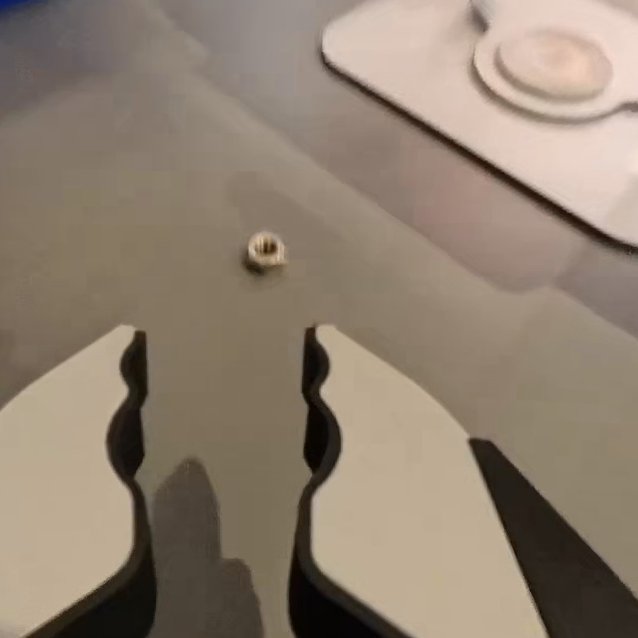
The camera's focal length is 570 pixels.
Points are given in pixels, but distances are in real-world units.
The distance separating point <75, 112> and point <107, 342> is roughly 9.6 inches.
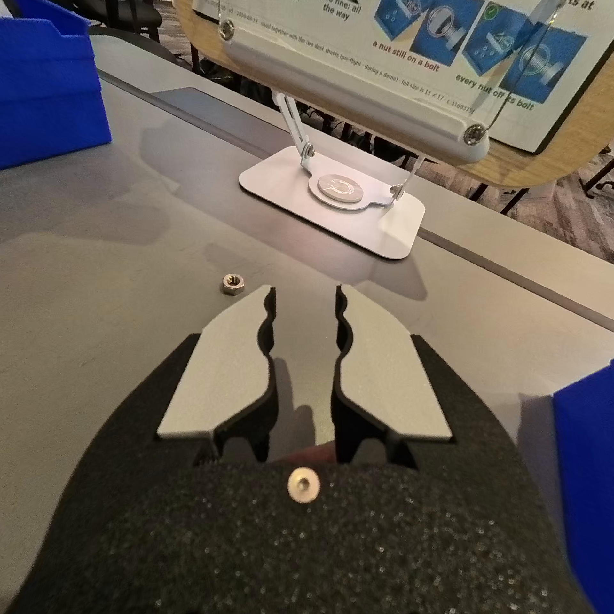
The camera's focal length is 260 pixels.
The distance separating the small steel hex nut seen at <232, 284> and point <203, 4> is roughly 8.7 inches.
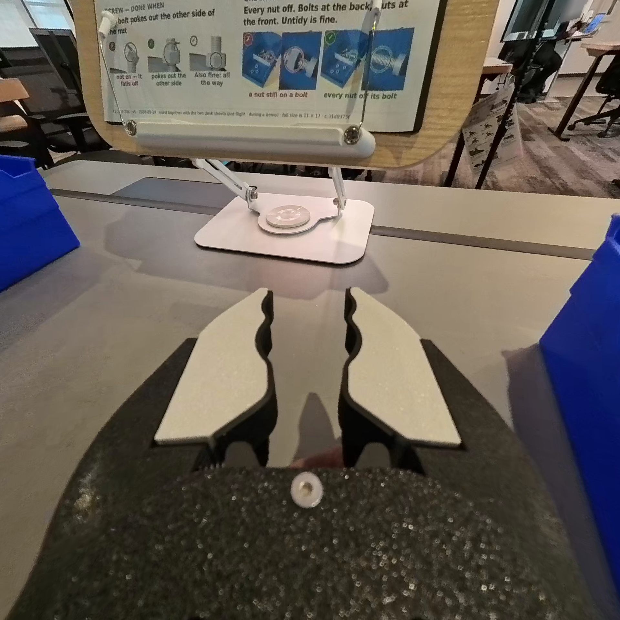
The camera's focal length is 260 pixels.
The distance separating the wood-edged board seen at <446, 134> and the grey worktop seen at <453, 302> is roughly 5.5 inches.
